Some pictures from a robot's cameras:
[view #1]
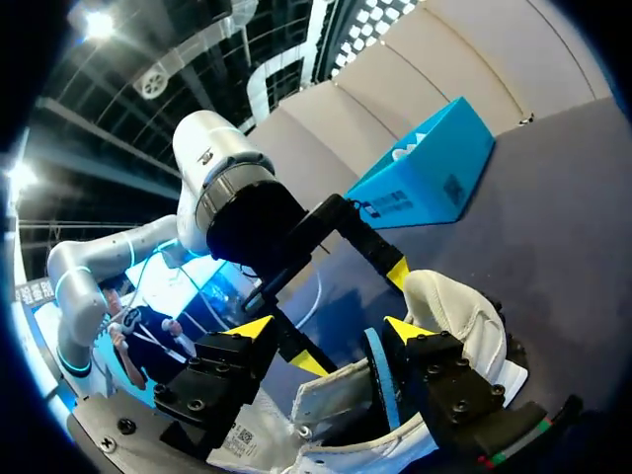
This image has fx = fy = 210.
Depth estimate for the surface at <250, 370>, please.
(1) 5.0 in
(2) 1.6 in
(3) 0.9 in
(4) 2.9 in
(4) 2.9 in
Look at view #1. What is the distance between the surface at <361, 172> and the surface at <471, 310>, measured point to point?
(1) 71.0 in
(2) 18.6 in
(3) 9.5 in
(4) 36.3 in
(1) 71.0 in
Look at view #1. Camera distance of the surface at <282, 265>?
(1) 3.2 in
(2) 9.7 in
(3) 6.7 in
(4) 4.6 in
(3) 6.7 in
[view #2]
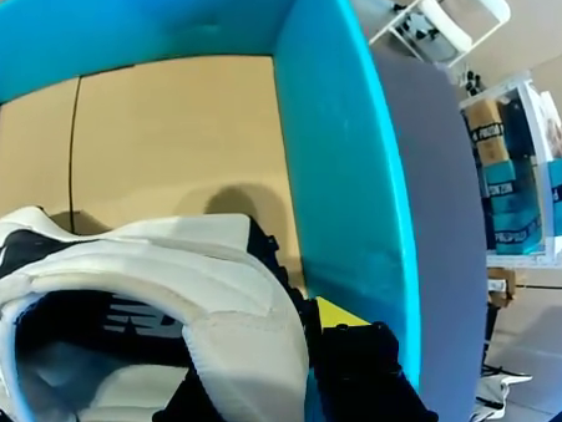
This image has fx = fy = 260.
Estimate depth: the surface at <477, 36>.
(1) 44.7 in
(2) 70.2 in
(1) 44.7 in
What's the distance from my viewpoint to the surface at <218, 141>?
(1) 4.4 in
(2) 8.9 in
(2) 8.9 in
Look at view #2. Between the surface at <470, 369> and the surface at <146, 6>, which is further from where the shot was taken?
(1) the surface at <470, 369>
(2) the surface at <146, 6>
(1) the surface at <470, 369>
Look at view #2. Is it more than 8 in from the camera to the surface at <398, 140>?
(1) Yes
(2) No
(1) Yes
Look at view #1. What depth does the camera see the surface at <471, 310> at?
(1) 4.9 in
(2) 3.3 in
(2) 3.3 in
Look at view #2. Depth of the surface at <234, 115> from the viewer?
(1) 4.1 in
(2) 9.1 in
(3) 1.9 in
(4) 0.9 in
(2) 9.1 in
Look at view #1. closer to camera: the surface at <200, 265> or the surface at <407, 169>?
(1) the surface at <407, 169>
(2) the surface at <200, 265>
(1) the surface at <407, 169>
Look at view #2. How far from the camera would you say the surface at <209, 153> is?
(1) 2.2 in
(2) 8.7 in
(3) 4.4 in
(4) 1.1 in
(2) 8.7 in
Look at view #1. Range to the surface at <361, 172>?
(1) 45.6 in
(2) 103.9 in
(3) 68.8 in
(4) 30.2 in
(3) 68.8 in
